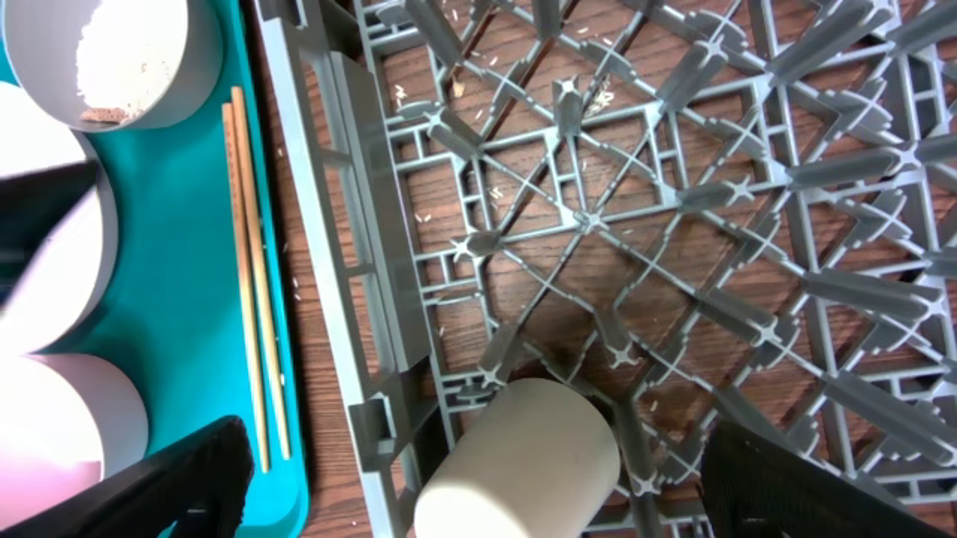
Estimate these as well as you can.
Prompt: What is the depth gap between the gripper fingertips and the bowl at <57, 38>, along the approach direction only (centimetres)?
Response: 25.0 centimetres.

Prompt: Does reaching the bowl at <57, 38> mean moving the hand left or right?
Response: Left for the bowl at <57, 38>.

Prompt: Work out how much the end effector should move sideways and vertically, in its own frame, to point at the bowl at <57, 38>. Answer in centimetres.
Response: Shift 25.5 centimetres to the left and 7.6 centimetres up.

